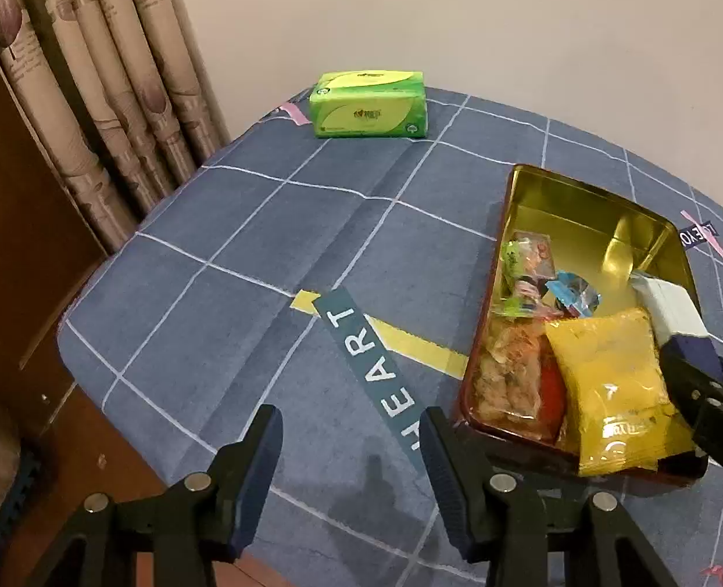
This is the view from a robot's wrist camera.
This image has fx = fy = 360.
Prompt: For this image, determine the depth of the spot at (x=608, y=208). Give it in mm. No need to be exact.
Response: 266 mm from the camera.

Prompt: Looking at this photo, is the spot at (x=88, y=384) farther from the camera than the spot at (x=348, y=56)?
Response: No

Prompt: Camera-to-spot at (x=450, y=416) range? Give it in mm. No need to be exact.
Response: 205 mm or so.

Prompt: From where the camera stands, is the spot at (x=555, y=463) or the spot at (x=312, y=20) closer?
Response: The spot at (x=555, y=463), it seems.

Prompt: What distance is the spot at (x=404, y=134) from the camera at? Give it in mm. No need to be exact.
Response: Roughly 390 mm from the viewpoint.

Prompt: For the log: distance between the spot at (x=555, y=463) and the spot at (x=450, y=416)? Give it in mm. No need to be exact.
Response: That's roughly 72 mm.

